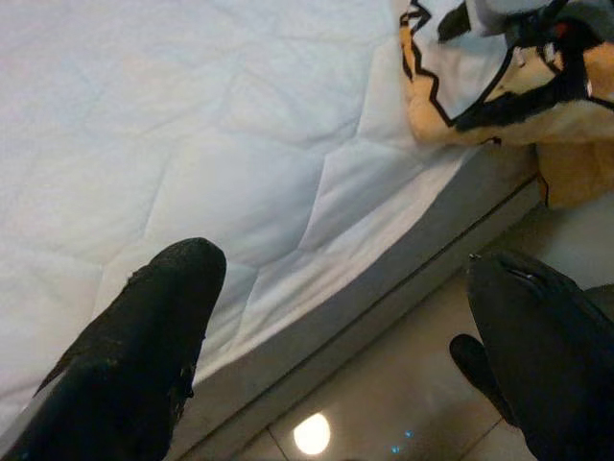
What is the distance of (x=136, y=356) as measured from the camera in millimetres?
61

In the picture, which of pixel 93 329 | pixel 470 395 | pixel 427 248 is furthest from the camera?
pixel 470 395

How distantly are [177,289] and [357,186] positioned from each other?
0.852ft

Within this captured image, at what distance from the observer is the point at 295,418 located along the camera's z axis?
74.5cm

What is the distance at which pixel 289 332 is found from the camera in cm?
36.7

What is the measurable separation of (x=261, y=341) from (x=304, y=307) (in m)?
0.045

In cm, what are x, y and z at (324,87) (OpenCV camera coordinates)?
(1.2, -11.9, 32.7)

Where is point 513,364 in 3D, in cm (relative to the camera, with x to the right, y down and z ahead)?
(4.0, 2.6, 7.7)

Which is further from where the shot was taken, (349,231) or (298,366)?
(298,366)

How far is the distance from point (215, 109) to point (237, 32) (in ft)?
0.299

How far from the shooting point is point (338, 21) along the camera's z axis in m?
0.349

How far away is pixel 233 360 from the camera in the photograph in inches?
12.43

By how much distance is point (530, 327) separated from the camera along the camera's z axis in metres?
0.074

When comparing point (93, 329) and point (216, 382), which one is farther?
point (216, 382)

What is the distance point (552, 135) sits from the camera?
0.328 meters

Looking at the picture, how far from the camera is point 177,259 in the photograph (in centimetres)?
8.5

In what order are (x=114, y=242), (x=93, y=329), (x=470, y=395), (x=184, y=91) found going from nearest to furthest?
(x=93, y=329), (x=114, y=242), (x=184, y=91), (x=470, y=395)

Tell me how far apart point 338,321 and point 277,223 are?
19.7cm

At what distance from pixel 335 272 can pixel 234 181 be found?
114 millimetres

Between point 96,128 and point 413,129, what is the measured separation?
0.268 meters

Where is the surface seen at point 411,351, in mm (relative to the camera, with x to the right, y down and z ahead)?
(202, 243, 779)

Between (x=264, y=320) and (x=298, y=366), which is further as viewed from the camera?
(x=298, y=366)

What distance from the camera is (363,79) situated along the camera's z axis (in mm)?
328
